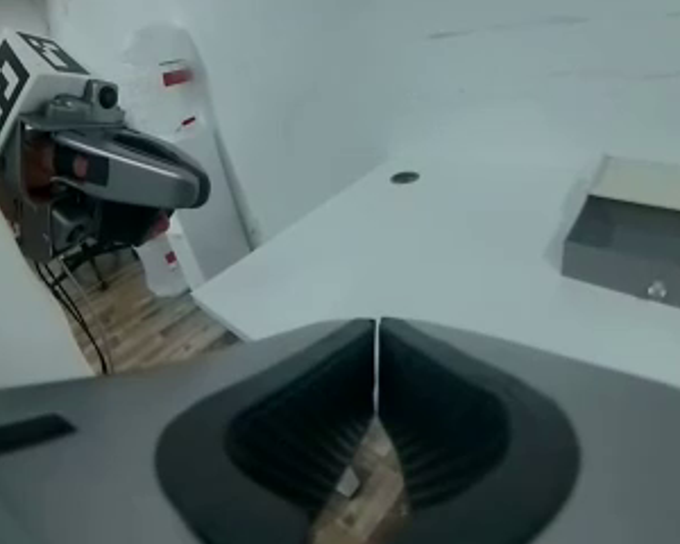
### 100 in: is the spot at pixel (196, 89) farther than that from the camera?
No.

### Range to the spot at pixel (542, 53)? Measure in inches.
18.6 in.

### depth from camera for the spot at pixel (488, 69)
Measure in inches.
21.9 in.

### what is distance of the spot at pixel (436, 150) to the camera
Measure in inches.
29.6 in.

### In this picture, how far from the camera is the spot at pixel (345, 17)? Measure in inches.
26.5 in.

### Work out how far the spot at pixel (447, 153) is from the camera's viewpoint. Measure in inches.
29.0 in.

